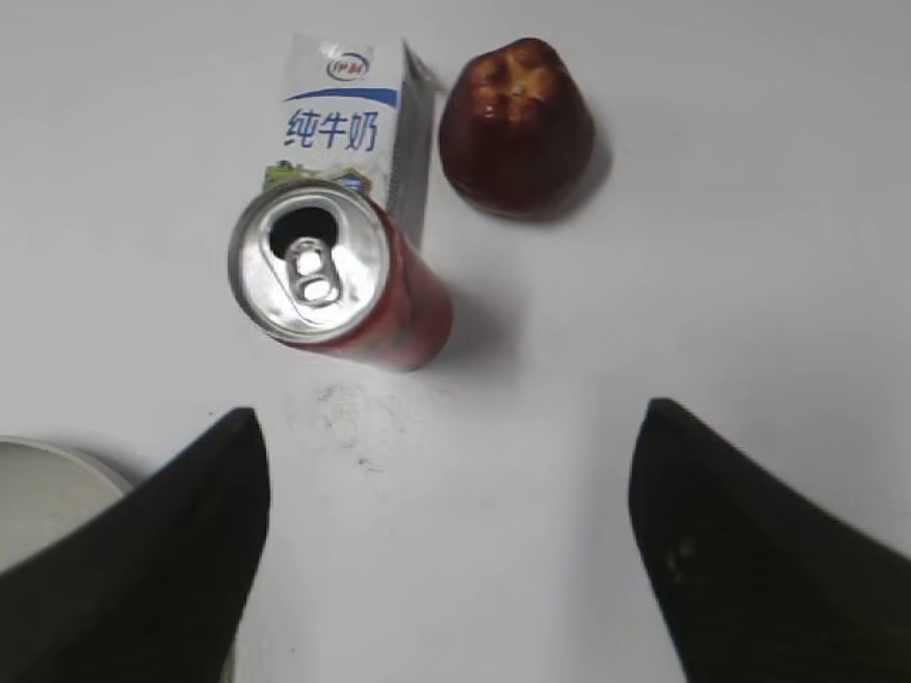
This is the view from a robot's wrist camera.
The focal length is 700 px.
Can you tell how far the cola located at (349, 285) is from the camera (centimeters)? Close to 21.7 centimeters.
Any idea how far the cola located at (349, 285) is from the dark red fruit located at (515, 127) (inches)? Straight line: 4.4 inches.
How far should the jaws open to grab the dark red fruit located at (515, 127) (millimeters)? It's about 69 millimeters across.
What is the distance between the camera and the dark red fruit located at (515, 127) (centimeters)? Roughly 28.6 centimeters from the viewpoint.
